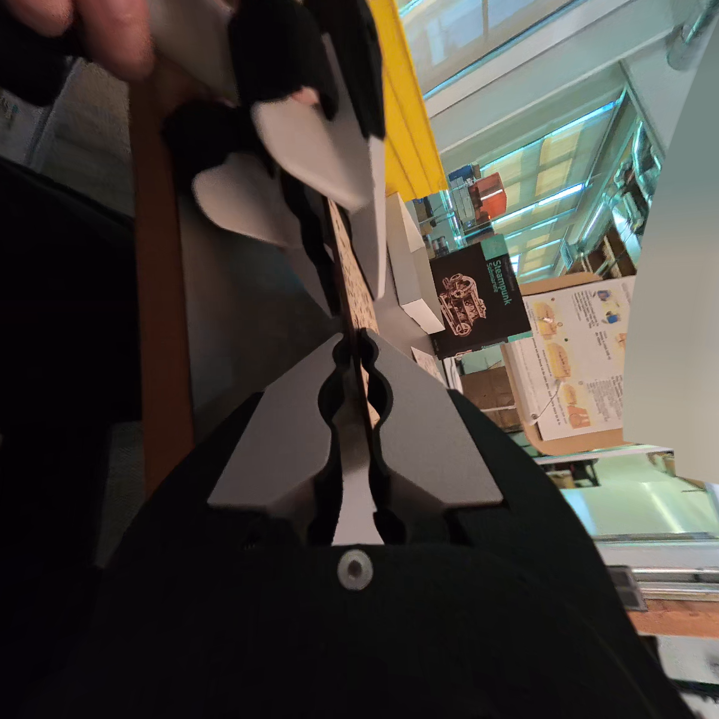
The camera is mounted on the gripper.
**I need to know which of point (134, 287) and point (71, 166) is farther from the camera. Tell me briefly.**
Point (71, 166) is more distant.

**How far is point (439, 264) from where the picture was taken? Tell me briefly.**
I'd say 59.6cm.

**Roughly how far is point (442, 139) from point (71, 166) in the actual scene? Tell me briefly.**
Just about 322.5cm.

**Could you work out the distance between point (134, 287) and point (349, 543)? Tell me briefly.**
About 26.4cm, straight-line.

**How far does the camera sit from point (238, 16)? Tell me briefly.**
The camera is 10.4cm from point (238, 16).

**How far does point (555, 299) lie from the point of view of this shot? Tell me briefly.**
Point (555, 299) sits about 60.9cm away.

**Point (349, 543) is how far from the camera? Tell me briefly.**
It's roughly 18.2cm from the lens.

**I want to know how far point (442, 139) is from the camera. Tell me briefly.**
It's roughly 300.7cm from the lens.

